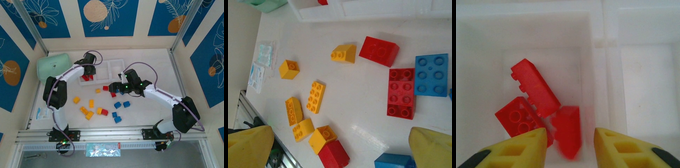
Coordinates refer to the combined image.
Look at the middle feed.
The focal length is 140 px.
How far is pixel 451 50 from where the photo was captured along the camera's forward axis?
0.160 metres

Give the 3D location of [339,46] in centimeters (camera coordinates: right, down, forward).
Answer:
(0.0, -6.7, 24.6)

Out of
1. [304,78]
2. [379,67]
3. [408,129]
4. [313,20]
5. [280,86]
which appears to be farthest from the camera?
[280,86]

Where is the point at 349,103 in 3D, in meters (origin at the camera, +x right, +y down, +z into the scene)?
(0.018, 0.035, 0.246)

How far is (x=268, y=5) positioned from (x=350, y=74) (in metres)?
0.360

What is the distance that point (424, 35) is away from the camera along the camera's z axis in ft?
0.585

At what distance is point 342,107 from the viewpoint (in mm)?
254

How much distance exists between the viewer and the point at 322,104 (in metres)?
0.287

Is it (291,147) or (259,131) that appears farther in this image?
(291,147)

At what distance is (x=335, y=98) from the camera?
266 millimetres

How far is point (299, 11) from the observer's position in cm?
28.6

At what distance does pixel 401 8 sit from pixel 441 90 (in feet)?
0.344

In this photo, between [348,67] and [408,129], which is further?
[348,67]

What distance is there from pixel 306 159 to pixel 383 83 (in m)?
0.246

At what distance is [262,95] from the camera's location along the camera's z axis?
473mm

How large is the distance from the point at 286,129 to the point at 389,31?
1.102 ft

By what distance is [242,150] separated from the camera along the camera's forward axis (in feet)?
0.222

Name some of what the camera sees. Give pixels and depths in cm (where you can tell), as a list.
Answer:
- red two-by-four brick (401, 93): 17.4 cm
- red block (379, 50): 19.4 cm
- crinkled clear packet (259, 66)
